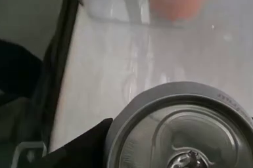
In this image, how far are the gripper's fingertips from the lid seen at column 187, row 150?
The lid seen at column 187, row 150 is 1.2 in away.
